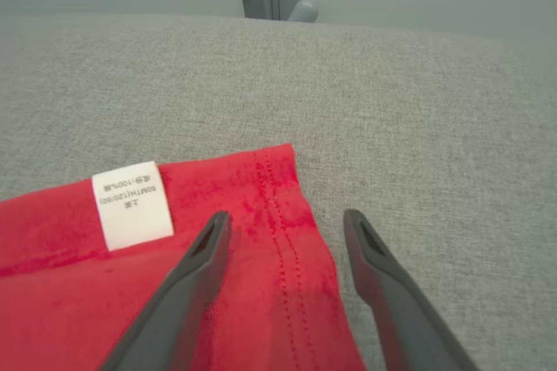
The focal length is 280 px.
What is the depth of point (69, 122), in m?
0.17
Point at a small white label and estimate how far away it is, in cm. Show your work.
Pixel: (127, 187)
Opposite edges: (123, 168), (141, 242)
Span in the image = √((141 - 123)² + (242 - 168)²) = 76 px
Actual span ≈ 3.5 cm
Depth = focal length × actual span / span in the image = 280 × 3.5 / 76 = 12.9 cm
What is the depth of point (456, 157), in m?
0.16
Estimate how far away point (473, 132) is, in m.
0.17
